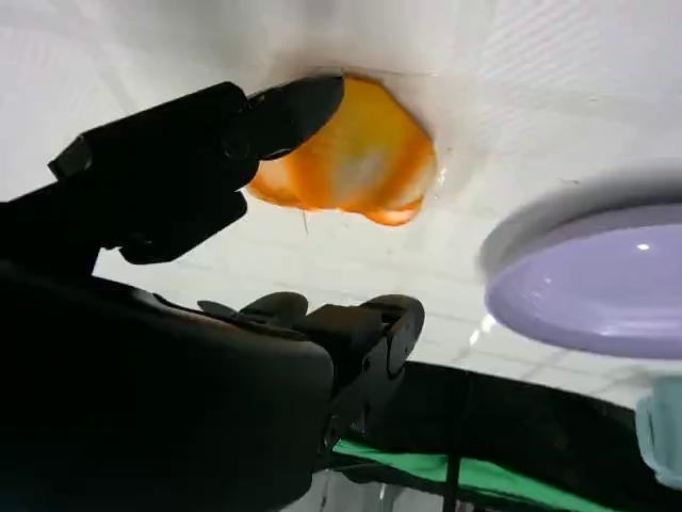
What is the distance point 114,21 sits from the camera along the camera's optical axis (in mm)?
191

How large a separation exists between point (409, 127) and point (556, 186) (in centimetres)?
8.9

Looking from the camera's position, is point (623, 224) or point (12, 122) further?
point (12, 122)

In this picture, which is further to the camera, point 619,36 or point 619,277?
point 619,277

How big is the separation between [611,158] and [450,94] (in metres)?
0.08

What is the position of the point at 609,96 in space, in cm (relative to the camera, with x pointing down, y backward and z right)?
(-6.7, -16.9, 10.9)

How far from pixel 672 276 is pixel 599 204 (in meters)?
0.09

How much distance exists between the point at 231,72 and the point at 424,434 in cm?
85.3

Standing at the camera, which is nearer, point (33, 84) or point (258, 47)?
point (258, 47)

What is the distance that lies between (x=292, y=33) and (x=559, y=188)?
156mm

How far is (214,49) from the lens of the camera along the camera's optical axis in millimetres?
193

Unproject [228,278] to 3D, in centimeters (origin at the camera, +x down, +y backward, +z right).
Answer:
(2.1, -47.4, -12.8)

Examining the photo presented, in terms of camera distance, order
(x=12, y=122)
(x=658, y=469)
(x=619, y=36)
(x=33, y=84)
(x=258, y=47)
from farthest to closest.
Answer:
(x=658, y=469), (x=12, y=122), (x=33, y=84), (x=258, y=47), (x=619, y=36)

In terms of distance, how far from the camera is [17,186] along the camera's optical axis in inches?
15.23

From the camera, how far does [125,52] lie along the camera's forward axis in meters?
0.21

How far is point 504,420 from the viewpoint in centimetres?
89.4

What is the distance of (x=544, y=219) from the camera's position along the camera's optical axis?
248mm

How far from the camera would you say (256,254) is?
39.5cm

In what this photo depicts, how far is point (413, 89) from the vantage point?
0.19 metres

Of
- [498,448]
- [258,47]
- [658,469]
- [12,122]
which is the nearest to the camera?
[258,47]

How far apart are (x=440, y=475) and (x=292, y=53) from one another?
975 mm

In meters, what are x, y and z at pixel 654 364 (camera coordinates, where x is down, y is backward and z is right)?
(0.102, -0.407, 0.308)

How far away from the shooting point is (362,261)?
1.166 feet
